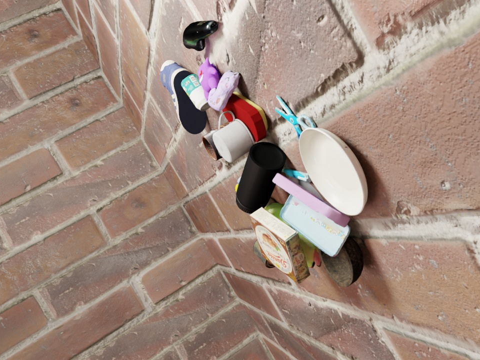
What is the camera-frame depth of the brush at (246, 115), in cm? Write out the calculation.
Opposite edges: (228, 99), (266, 134)
Real span across the line of sight ≈ 12.2 cm
Span in pixels = √((266 - 228)² + (134 - 99)²) = 52 px
Focal length ≈ 460 px
Depth = focal length × real span / span in pixels = 460 × 12.2 / 52 = 107.9 cm
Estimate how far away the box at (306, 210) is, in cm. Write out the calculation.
Opposite edges: (272, 180), (348, 234)
Real span across the line of sight ≈ 19.9 cm
Span in pixels = √((348 - 272)² + (234 - 180)²) = 93 px
Depth = focal length × real span / span in pixels = 460 × 19.9 / 93 = 98.4 cm
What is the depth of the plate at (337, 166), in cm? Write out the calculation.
Opposite edges: (303, 129), (361, 212)
Real span across the line of sight ≈ 18.6 cm
Span in pixels = √((361 - 303)² + (212 - 129)²) = 101 px
Depth = focal length × real span / span in pixels = 460 × 18.6 / 101 = 84.7 cm
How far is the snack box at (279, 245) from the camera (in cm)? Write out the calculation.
Opposite edges: (250, 214), (308, 276)
Real span across the line of sight ≈ 20.2 cm
Span in pixels = √((308 - 250)² + (276 - 214)²) = 85 px
Depth = focal length × real span / span in pixels = 460 × 20.2 / 85 = 109.3 cm
